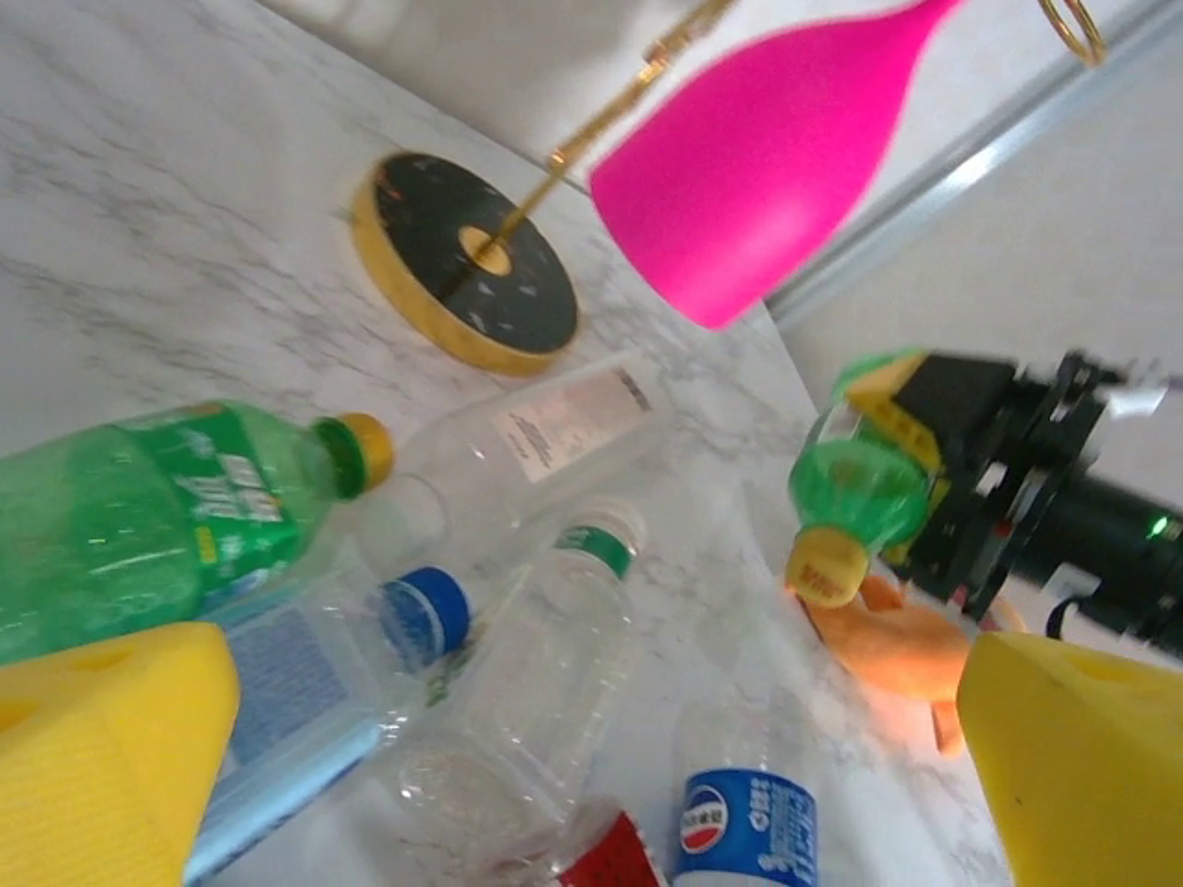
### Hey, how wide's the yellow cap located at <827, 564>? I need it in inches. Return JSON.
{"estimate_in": 1.1}

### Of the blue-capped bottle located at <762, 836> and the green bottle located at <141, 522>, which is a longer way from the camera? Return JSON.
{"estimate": "blue-capped bottle"}

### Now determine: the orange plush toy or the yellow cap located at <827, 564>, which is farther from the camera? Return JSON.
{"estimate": "orange plush toy"}

